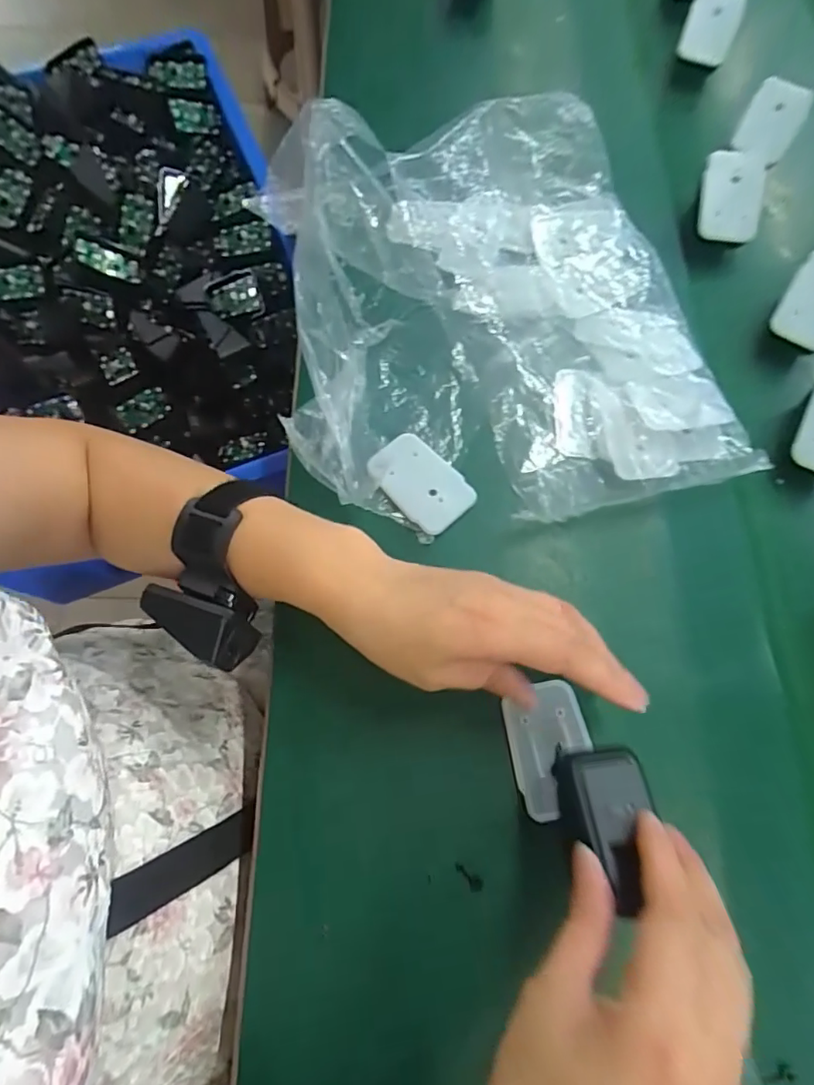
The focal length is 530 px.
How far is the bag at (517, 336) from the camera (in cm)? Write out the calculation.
Edge pixels: (293, 453), (766, 456)
Real size ~ 30.8 cm
Size in pixels = sqrt((766 - 293)**2 + (456 - 453)**2) = 473 px
Distance from the camera = focal length * real size / size in pixels = 530 * 30.8 / 473 = 34.5 cm
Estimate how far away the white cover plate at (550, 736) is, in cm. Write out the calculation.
Edge pixels: (532, 689), (560, 815)
Real size ~ 7.2 cm
Size in pixels = sqrt((560 - 532)**2 + (815 - 689)**2) = 129 px
Distance from the camera = focal length * real size / size in pixels = 530 * 7.2 / 129 = 29.6 cm
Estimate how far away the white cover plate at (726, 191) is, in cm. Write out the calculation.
Edge pixels: (732, 150), (732, 244)
Real size ~ 7.1 cm
Size in pixels = 244 - 150 = 94 px
Distance from the camera = focal length * real size / size in pixels = 530 * 7.1 / 94 = 40.0 cm
